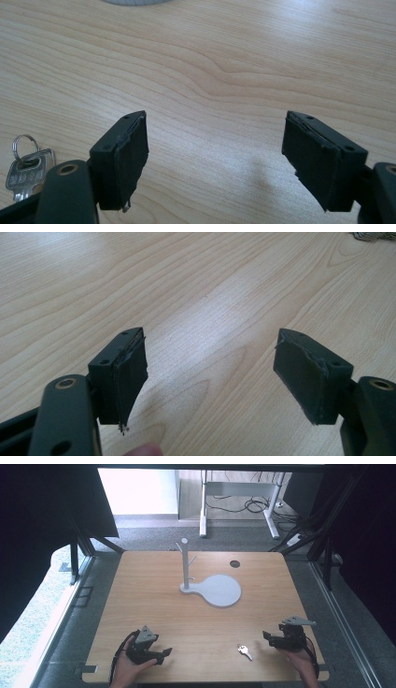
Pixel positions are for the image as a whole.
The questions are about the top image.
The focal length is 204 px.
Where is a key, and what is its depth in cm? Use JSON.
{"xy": [26, 172], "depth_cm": 12.5}
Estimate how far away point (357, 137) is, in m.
0.14
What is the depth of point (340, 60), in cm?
16.5
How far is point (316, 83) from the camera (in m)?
0.16
